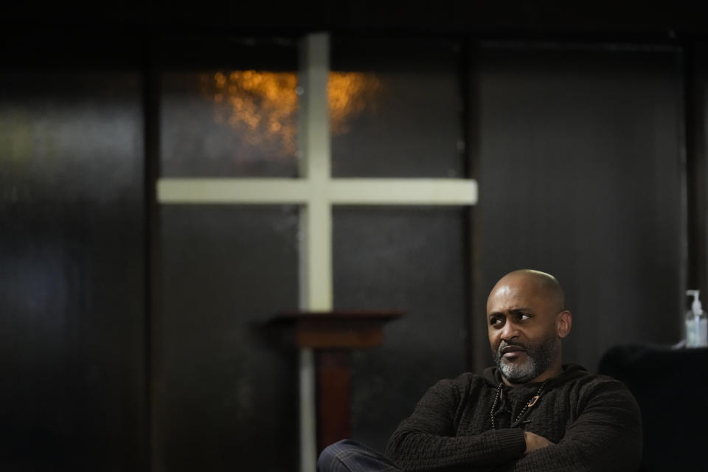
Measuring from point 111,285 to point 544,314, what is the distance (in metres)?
3.79

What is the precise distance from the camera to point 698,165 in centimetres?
927

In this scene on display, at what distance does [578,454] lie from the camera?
4.54 m

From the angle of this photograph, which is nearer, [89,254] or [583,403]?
[583,403]

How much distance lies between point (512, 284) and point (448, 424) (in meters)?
0.36

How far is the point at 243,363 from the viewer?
8758 millimetres

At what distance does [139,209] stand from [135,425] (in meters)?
0.83

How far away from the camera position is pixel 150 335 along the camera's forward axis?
8586 millimetres

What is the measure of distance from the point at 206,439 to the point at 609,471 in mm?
4202

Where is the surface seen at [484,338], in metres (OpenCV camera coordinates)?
(0.52, 0.41, 8.96)

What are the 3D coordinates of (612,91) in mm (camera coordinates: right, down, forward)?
(1071, -598, 9320)

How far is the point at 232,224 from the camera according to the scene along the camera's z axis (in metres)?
8.80

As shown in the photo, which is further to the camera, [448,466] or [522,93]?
[522,93]

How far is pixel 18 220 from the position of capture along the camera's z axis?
8.47 metres

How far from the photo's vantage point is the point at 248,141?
8.88 m

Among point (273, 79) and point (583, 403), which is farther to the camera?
point (273, 79)

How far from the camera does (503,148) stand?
9102mm

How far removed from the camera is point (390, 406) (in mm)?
8922

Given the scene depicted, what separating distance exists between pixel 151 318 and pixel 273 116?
3.18 feet

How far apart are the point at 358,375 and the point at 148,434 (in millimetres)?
886

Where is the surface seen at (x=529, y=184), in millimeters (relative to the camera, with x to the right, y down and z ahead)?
(710, -211, 9117)
